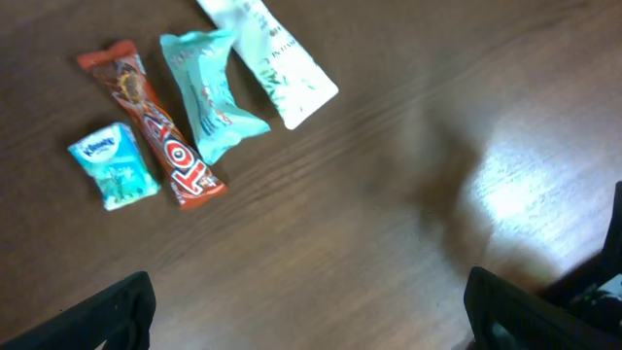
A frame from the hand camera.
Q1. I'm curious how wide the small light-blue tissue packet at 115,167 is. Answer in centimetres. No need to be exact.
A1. 5 centimetres

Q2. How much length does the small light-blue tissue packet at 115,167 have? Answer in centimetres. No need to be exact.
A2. 7 centimetres

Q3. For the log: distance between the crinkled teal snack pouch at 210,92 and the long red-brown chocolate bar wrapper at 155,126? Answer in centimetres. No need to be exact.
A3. 7 centimetres

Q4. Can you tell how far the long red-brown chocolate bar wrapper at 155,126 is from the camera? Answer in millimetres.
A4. 304 millimetres

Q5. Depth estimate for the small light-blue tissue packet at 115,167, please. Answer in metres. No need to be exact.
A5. 0.30 metres

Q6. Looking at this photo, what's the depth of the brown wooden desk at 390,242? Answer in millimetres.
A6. 384 millimetres

